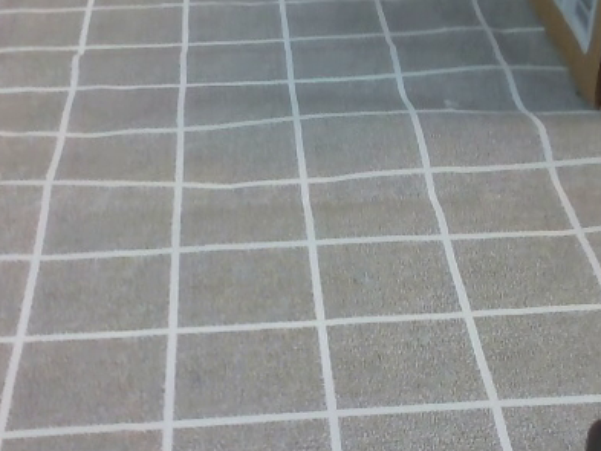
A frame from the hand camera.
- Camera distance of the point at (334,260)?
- 33.0 centimetres
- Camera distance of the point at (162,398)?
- 28.2 centimetres
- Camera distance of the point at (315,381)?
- 28.5 centimetres
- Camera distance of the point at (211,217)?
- 35.1 centimetres
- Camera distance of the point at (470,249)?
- 33.2 centimetres
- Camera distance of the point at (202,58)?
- 44.4 centimetres
